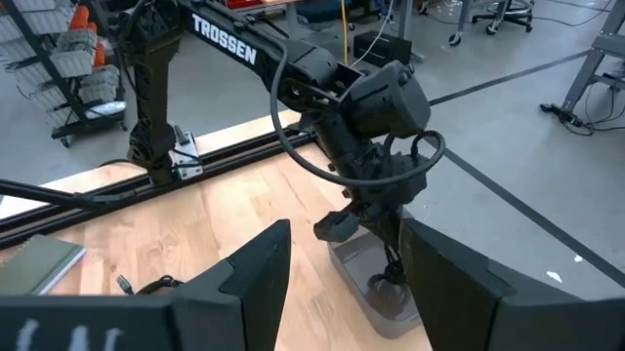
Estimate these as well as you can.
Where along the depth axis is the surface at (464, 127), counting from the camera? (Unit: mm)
Approximately 2263 millimetres.
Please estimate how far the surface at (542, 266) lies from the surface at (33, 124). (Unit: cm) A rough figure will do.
It's about 375 centimetres.
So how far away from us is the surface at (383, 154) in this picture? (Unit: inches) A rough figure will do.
It's 15 inches away.
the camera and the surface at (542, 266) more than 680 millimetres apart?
Yes.
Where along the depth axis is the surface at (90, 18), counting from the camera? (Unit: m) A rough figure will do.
Roughly 3.25 metres from the viewpoint.
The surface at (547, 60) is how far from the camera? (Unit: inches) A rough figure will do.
That's 117 inches.
